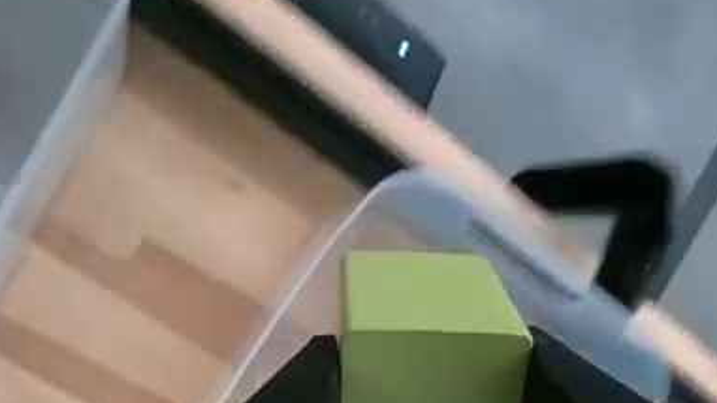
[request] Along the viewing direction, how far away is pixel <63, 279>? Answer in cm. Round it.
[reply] 25 cm
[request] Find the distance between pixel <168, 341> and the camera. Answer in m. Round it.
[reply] 0.26 m
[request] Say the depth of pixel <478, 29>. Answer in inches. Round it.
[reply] 50 in
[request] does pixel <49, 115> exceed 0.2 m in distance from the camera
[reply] yes
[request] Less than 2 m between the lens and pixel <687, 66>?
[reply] yes
